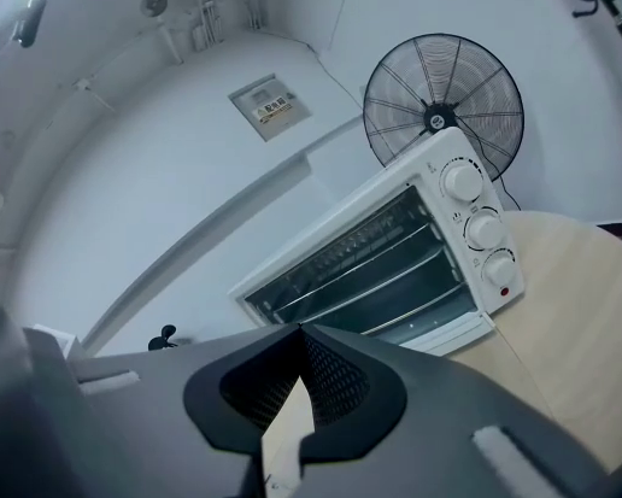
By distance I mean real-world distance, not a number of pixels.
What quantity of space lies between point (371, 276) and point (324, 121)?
1.34 meters

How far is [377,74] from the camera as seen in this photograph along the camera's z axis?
0.62 metres

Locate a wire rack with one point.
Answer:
(381,283)

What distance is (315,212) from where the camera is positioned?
4.251 feet

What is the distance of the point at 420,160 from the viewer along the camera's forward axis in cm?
16.3

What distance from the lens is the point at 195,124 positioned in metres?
1.02

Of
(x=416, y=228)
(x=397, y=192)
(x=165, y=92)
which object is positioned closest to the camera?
(x=397, y=192)

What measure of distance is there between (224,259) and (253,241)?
242mm

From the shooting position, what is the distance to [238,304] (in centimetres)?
30.4

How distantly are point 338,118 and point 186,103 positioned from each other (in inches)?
47.22

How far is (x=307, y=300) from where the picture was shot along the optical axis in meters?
0.31

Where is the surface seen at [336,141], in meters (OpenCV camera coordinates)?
(0.198, -0.796, 1.229)

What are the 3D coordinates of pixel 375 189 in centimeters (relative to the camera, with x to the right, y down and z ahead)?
(7.0, -6.3, 18.7)

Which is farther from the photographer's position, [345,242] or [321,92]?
[321,92]

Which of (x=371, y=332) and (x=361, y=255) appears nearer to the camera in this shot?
(x=361, y=255)

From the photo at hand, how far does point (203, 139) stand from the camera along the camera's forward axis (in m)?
1.03

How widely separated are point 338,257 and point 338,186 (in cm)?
110.6

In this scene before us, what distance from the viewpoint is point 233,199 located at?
1.11m
